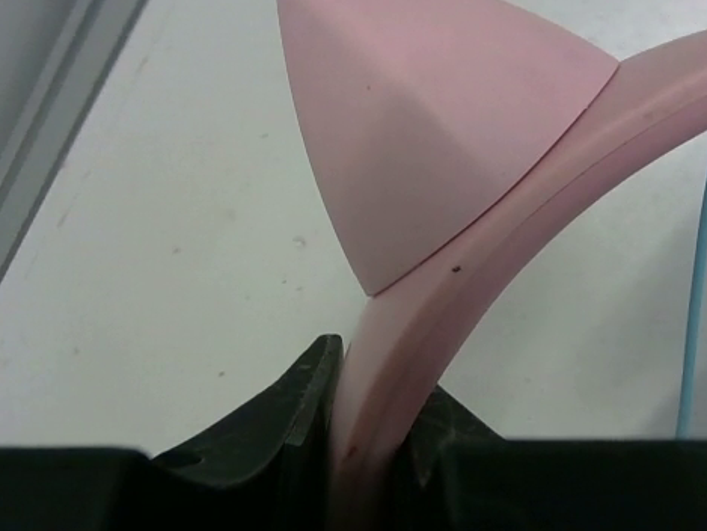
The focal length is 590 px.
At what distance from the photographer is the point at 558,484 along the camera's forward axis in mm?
32

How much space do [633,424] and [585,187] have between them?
26.5 centimetres

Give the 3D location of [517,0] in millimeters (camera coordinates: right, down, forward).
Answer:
(82, -132, 293)

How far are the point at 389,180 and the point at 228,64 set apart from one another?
0.29m

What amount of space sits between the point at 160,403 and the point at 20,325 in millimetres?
118

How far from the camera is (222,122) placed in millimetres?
350

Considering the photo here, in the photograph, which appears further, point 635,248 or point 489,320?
point 489,320

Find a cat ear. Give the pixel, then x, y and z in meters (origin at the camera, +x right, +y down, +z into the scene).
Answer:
(428, 112), at (0.010, -0.020, 0.079)

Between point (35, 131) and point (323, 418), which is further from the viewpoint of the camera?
point (35, 131)

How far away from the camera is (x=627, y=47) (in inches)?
10.98

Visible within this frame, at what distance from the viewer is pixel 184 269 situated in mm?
367

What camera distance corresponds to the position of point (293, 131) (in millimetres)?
337

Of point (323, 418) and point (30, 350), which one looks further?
point (30, 350)

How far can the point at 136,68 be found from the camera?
36.4 centimetres

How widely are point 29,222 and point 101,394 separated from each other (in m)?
0.12

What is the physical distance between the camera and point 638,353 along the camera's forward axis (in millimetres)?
290

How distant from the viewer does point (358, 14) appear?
0.08m

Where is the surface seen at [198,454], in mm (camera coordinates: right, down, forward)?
(-20, 25, 77)
